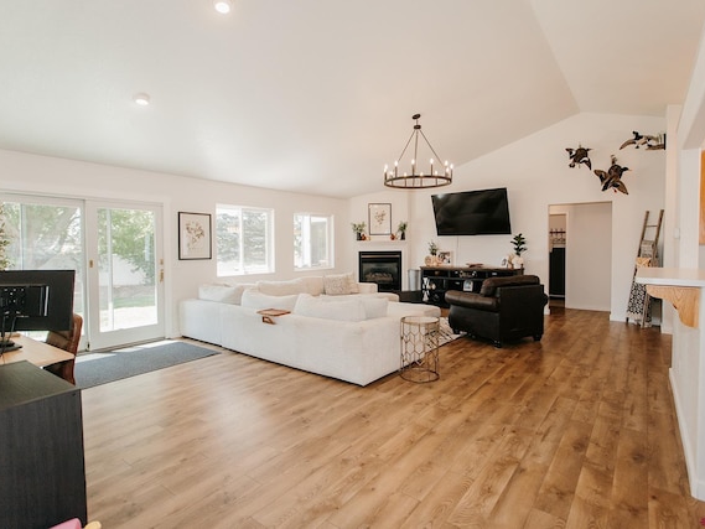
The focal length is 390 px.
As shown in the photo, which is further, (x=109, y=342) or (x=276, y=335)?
(x=109, y=342)

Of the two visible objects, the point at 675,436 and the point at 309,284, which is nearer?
the point at 675,436

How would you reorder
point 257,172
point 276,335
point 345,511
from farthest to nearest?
point 257,172, point 276,335, point 345,511

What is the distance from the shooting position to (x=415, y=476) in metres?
2.24

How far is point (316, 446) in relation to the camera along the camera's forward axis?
2.59 metres

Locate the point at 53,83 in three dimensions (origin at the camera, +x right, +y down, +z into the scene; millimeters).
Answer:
(-2513, -1525, 3347)

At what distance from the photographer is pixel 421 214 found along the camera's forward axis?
8481 millimetres

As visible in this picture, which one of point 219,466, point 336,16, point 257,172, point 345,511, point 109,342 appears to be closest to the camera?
point 345,511

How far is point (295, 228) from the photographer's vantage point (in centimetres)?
780

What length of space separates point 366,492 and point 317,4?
337cm

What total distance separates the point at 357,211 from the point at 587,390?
243 inches

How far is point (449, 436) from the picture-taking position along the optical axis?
269 centimetres

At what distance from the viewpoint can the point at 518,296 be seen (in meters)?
4.86

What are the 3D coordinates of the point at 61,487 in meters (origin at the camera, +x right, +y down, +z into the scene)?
(-1.11, 0.85, 1.51)

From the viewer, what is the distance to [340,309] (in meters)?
3.91

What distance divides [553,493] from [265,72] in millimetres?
3939

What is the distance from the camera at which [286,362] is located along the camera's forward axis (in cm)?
427

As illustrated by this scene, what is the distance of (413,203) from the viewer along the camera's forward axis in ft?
28.1

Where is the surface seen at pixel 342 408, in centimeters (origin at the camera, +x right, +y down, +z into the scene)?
(-8, 117, 318)

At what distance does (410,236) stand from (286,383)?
17.9 ft

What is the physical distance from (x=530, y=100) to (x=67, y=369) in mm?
6199

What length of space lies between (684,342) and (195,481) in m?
3.39

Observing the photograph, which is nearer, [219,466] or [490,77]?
[219,466]
